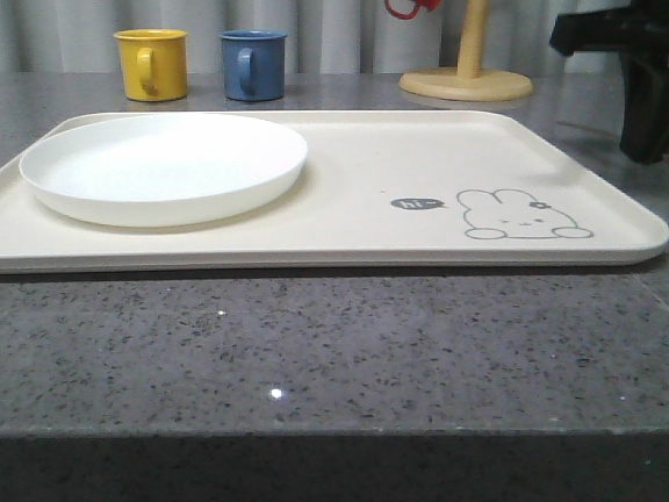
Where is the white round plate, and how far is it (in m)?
(71, 169), 0.403 m
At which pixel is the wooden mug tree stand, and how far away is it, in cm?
(468, 80), 66.5 cm
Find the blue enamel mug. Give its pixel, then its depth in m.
(252, 57), 0.587 m
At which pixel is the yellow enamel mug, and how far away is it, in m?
(152, 59), 0.586 m
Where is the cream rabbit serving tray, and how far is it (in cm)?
(559, 206), 34.6 cm
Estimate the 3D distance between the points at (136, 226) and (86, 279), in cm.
4.5
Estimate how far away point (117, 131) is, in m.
0.444
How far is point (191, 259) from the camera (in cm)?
26.4
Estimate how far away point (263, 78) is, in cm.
60.5
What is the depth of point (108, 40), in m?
0.764
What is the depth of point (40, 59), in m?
0.834
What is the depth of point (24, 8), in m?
0.811
